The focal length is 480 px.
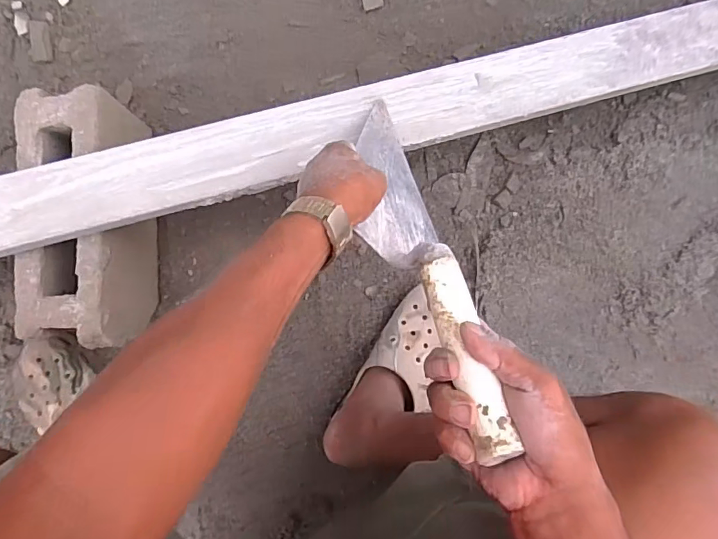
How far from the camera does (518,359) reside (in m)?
0.316

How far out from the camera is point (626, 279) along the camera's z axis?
0.734 m

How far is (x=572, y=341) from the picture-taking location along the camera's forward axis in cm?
73.1

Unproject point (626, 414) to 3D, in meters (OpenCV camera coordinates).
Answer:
(0.212, 0.114, 0.393)

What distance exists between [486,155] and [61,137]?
0.584 meters

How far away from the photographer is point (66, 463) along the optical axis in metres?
0.211

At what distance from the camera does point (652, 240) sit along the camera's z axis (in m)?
0.741

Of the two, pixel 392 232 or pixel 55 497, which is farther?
pixel 392 232

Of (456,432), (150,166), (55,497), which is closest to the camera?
(55,497)

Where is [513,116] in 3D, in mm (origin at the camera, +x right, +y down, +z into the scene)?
(178, -177, 538)

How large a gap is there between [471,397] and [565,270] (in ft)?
1.604

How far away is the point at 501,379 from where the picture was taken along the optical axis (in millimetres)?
323

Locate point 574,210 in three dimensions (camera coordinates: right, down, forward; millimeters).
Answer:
(334, -94, 741)

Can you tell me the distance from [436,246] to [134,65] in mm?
593

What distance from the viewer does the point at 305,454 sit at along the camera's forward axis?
0.719 meters

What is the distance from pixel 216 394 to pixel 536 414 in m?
0.192

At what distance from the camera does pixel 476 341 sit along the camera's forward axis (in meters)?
0.323

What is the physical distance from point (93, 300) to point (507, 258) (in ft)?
1.854

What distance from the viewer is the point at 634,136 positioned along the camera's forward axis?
74.5cm

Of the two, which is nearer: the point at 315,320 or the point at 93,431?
the point at 93,431

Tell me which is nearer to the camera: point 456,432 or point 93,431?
point 93,431

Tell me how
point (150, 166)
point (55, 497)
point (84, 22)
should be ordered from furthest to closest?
1. point (84, 22)
2. point (150, 166)
3. point (55, 497)

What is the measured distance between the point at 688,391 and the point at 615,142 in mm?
384
